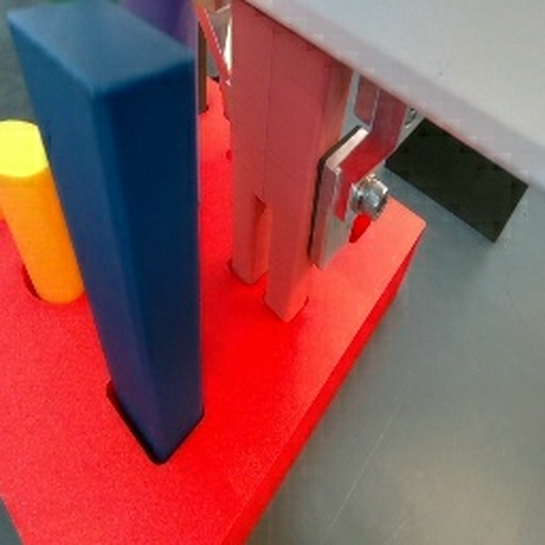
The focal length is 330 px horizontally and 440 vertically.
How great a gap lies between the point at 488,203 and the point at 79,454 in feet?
1.10

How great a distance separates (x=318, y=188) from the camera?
0.368 feet

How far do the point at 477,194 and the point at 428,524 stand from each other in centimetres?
23.0

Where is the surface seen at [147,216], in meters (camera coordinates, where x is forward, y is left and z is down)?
(0.072, 0.025, -0.010)

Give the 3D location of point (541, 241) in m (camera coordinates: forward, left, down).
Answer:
(0.315, -0.263, -0.024)

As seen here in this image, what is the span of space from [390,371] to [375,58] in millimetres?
177

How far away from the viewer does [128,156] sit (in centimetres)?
6.2

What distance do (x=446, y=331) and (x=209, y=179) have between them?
0.18 metres

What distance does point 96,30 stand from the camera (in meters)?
0.07

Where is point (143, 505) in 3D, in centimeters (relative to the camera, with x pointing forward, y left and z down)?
(11.7, 4.3, 6.1)

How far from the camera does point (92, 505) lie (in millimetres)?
114

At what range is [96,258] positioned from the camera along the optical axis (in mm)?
85

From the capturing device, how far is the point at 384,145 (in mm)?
104

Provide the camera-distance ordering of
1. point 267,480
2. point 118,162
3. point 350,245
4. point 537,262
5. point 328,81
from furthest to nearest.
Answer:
point 537,262 > point 350,245 > point 267,480 > point 328,81 > point 118,162

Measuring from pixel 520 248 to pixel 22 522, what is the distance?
1.247 ft

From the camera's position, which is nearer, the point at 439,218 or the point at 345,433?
the point at 345,433

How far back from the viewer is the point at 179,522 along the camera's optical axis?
115mm

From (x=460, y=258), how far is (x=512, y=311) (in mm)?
49

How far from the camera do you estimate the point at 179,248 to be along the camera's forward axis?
84 millimetres

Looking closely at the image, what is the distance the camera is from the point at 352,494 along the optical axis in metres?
0.17

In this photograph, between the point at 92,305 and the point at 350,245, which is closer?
the point at 92,305

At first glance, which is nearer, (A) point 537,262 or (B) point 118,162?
(B) point 118,162

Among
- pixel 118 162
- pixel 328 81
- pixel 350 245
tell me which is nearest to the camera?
pixel 118 162
